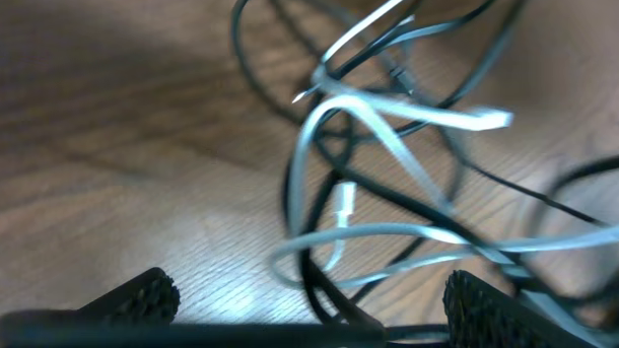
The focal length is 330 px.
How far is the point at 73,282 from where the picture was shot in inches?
6.91

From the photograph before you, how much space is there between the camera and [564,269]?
0.356 meters

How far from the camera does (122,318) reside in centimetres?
6.7

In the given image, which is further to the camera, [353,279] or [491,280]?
[491,280]

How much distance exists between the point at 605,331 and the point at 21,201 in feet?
1.836

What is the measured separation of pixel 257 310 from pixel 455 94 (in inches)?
9.97

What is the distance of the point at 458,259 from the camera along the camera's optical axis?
29.2cm

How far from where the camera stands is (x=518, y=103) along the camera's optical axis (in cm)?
34.5

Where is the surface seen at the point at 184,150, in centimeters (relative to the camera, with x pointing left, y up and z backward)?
(7.8, 1.4, -20.4)

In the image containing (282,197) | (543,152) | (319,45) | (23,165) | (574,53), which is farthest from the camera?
(574,53)

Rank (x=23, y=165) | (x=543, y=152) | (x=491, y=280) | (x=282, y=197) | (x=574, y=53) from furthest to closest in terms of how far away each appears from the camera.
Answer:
(x=574, y=53) > (x=543, y=152) > (x=491, y=280) > (x=282, y=197) > (x=23, y=165)

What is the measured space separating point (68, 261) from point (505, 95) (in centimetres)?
39.1

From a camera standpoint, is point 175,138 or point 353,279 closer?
point 175,138

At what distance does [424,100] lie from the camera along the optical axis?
290 mm

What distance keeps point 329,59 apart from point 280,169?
0.312 feet

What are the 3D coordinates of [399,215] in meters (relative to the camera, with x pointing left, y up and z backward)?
(-0.073, -0.034, -0.269)

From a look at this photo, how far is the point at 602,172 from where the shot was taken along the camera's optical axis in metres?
0.403

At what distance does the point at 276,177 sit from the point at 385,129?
0.102 metres

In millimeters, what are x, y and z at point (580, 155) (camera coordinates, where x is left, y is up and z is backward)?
(-323, 22, -386)

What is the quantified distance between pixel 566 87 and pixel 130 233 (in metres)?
0.473

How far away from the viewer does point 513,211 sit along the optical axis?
0.328 m

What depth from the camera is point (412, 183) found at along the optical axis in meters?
0.277

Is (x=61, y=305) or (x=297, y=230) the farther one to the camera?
(x=297, y=230)
